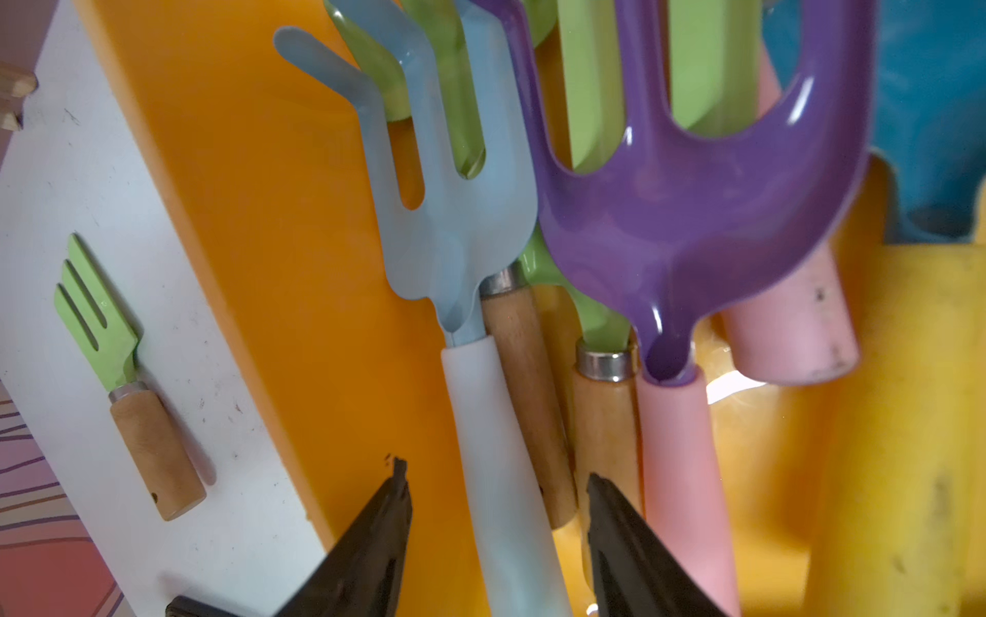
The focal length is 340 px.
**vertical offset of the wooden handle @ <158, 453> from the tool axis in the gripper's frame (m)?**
0.088 metres down.

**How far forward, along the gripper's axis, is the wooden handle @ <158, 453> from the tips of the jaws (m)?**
Around 0.091 metres.

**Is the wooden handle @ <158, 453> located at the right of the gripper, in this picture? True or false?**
False.

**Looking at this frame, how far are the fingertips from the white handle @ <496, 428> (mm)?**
Around 18 millimetres.

